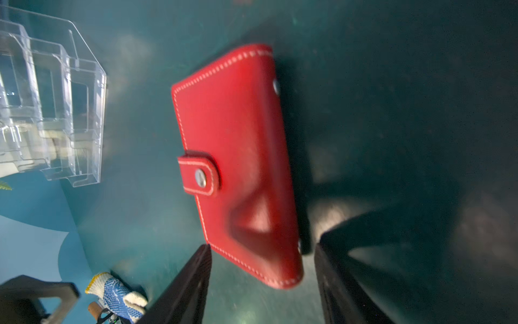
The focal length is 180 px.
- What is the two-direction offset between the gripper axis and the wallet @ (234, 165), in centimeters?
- 1.7 cm to the left / 4.3 cm up
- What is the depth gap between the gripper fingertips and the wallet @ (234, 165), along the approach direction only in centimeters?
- approximately 1.6 cm
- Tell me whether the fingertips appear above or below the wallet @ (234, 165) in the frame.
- below
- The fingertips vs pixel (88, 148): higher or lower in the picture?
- lower
